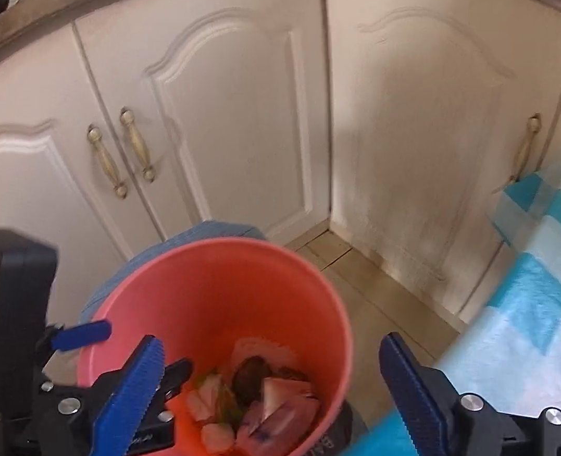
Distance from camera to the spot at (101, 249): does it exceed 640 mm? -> nope
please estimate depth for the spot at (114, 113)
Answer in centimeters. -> 38.9 cm
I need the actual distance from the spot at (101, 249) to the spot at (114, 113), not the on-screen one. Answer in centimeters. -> 23.3 cm
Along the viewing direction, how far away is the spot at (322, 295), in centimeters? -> 25.8 cm
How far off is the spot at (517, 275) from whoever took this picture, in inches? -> 5.9 in
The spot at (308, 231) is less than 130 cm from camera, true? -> yep
